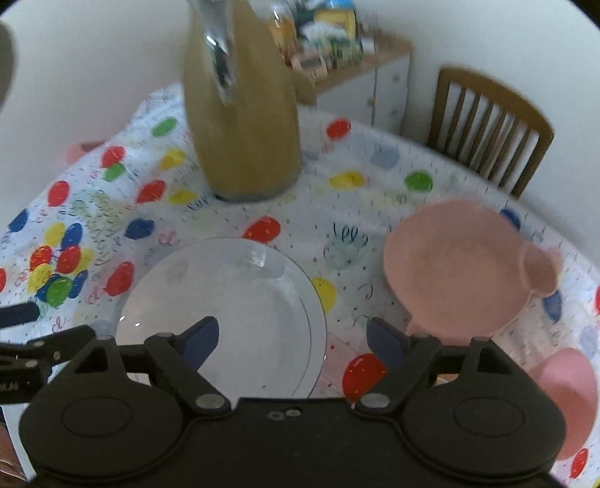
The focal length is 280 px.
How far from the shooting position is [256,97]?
0.256m

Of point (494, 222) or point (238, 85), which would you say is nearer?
point (238, 85)

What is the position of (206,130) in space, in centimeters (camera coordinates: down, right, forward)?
(-14.4, -10.1, 28.8)

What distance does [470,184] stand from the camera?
1.128ft

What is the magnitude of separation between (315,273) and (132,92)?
2.056 ft

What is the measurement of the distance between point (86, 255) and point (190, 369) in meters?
0.372

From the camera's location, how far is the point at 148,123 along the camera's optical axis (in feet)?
1.377

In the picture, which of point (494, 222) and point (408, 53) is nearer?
point (494, 222)

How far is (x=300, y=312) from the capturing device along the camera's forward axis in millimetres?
262

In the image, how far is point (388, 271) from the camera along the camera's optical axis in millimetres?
258

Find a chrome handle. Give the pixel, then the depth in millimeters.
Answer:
[221,50], 183 millimeters

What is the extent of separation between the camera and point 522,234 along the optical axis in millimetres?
291

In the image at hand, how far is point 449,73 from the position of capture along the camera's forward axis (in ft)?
2.300

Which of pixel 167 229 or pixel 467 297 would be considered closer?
pixel 467 297

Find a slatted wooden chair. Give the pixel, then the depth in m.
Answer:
(487, 127), 0.745 m

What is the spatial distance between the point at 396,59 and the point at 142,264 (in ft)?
2.958

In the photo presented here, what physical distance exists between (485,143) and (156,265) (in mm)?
1066

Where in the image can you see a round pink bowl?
(563, 398)

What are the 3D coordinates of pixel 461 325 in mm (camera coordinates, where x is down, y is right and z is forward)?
(70, 168, 239)

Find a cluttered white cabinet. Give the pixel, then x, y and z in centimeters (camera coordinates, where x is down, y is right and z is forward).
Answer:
(375, 75), at (-50.3, 22.6, 64.2)

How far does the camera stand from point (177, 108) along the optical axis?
16.92 inches
